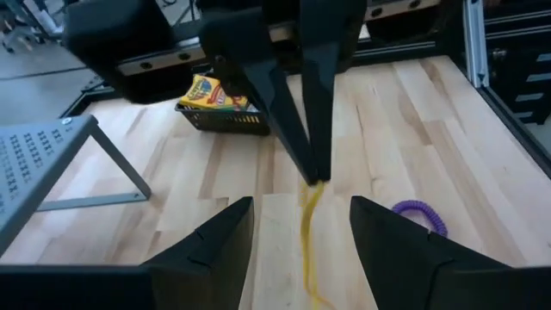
### Should a centred tool travel towards or away from the left side of the frame to grab the purple coil?
away from

### Of the two sideways gaps around the purple coil, is the gap to the left border the larger one?
yes

